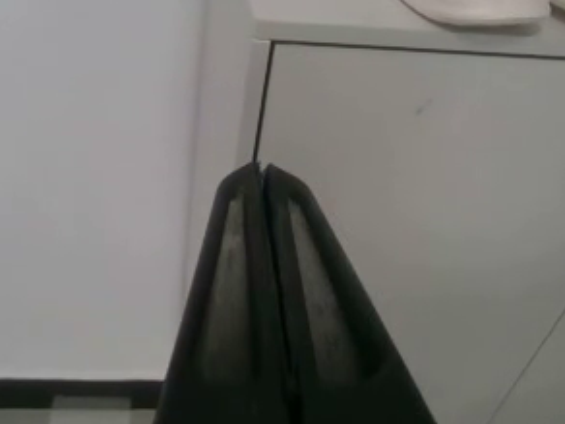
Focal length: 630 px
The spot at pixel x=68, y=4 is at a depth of 45.6 centimeters.
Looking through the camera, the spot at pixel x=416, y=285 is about 35.7 centimeters away.
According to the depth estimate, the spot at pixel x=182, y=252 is 62.4 centimeters from the camera.
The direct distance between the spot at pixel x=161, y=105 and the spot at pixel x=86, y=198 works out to 11.9 centimeters.
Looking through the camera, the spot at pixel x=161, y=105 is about 51.7 centimeters away.
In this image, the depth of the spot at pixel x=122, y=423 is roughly 75.9 centimeters.
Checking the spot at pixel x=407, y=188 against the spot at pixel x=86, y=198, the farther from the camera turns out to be the spot at pixel x=86, y=198.
